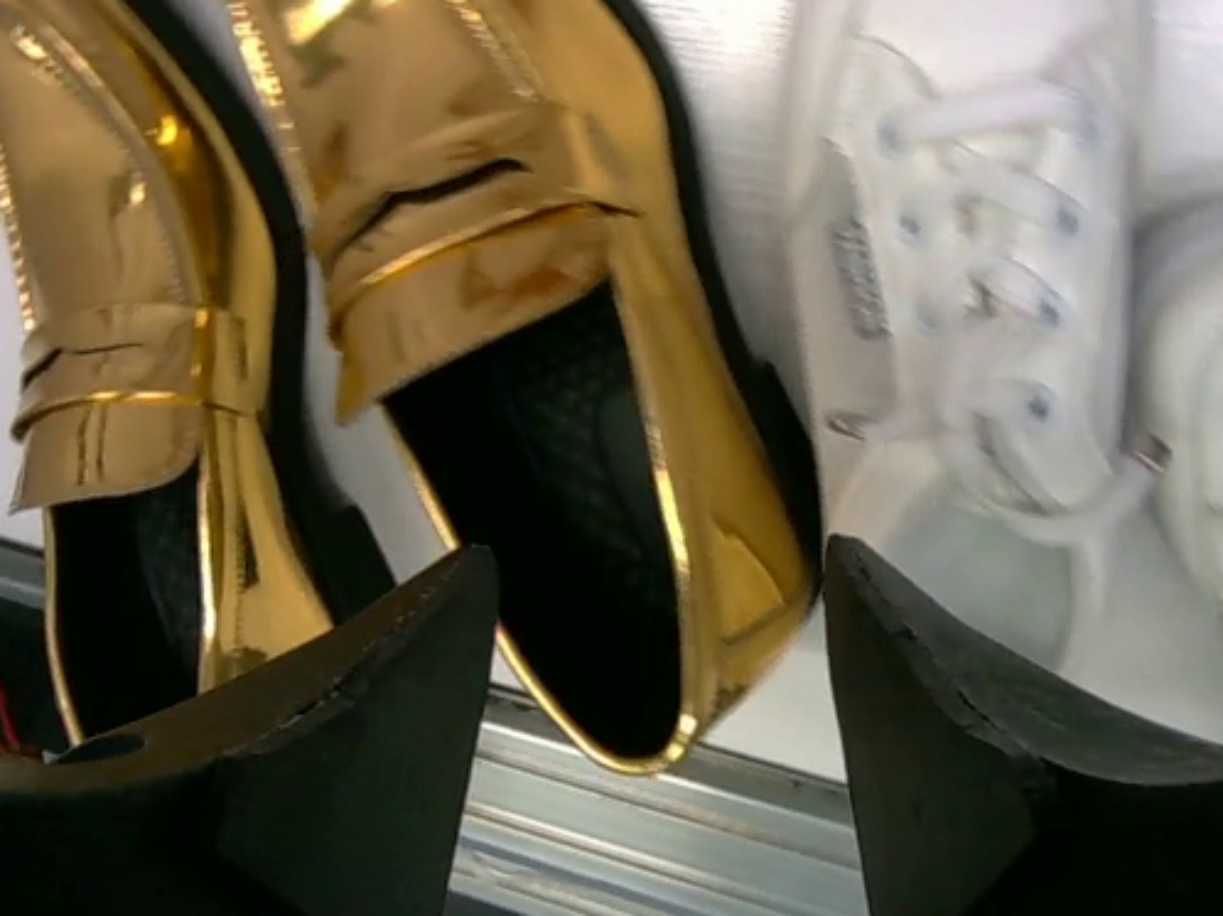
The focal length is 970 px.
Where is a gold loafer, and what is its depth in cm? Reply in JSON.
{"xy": [472, 99], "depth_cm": 23.1}
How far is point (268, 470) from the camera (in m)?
0.30
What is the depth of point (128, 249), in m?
0.28
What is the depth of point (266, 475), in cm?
30.2
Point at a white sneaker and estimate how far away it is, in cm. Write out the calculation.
Location: (968, 60)
Opposite edges: (792, 253), (1128, 249)
Size in pixels = √((1128 − 792)² + (253 − 249)²) = 336 px
True size ≈ 7.6 cm
Distance from the camera = focal length × true size / size in pixels = 970 × 7.6 / 336 = 21.9 cm
